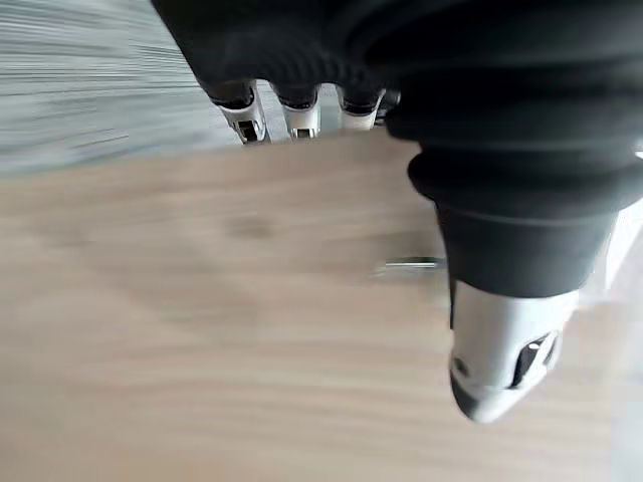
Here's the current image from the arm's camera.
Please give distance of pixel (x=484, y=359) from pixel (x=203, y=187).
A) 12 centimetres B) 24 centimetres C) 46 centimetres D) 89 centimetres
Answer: A
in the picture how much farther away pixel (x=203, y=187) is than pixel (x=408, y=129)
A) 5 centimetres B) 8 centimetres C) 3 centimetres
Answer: B
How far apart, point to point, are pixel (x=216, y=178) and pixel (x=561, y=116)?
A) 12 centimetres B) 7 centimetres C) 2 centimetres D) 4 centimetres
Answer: A
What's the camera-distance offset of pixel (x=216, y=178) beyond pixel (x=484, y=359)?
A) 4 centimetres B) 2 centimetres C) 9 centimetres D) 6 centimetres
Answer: D
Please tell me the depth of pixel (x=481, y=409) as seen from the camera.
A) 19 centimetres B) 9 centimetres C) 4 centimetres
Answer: B
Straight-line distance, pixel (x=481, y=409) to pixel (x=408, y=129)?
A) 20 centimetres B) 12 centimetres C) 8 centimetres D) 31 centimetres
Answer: C
